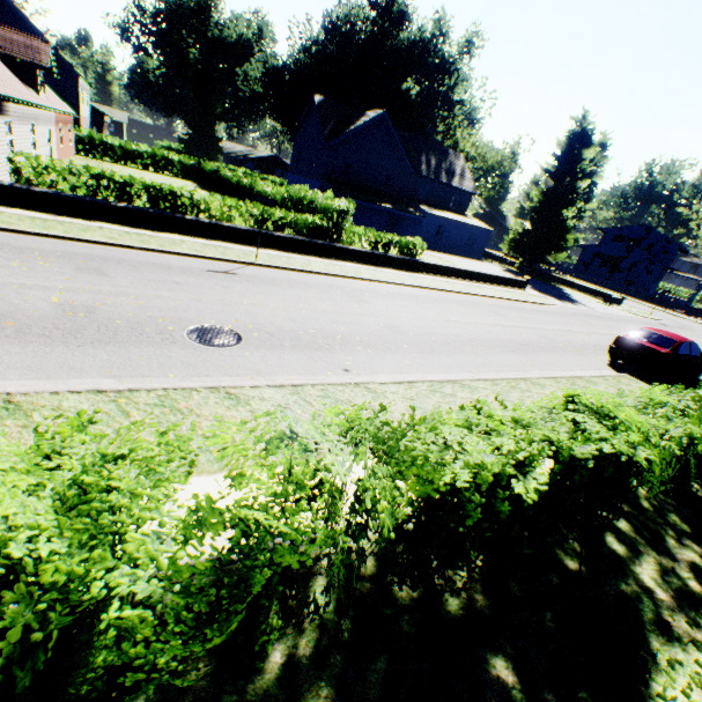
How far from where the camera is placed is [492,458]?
3190 mm

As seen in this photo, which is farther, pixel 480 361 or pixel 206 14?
pixel 206 14

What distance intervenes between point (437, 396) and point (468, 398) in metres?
0.80

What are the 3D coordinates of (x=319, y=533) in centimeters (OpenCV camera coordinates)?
(-23, 138, 277)

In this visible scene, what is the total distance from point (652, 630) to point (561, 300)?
91.4ft

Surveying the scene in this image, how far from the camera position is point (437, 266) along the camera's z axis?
23.0 metres

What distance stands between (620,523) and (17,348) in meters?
9.77

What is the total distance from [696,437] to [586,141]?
41744mm

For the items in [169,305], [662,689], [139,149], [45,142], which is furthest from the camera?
[139,149]

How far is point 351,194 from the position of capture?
1369 inches

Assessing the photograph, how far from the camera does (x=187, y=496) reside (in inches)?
159

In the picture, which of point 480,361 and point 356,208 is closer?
point 480,361

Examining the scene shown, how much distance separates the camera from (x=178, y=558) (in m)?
1.72

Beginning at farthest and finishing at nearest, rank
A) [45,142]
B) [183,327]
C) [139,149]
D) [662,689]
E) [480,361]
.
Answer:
[139,149], [45,142], [480,361], [183,327], [662,689]

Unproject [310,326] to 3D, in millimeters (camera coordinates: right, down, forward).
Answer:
(-1078, -644, 9928)

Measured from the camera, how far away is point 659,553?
522 cm

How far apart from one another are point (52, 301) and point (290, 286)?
6.87m

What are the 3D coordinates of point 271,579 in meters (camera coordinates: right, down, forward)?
(-0.55, 1.58, 2.53)

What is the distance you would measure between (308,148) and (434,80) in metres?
24.4

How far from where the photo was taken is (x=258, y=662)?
2446mm

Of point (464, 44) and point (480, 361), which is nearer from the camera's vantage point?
point (480, 361)

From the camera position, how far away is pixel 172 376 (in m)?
6.25

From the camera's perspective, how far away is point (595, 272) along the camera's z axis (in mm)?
55229
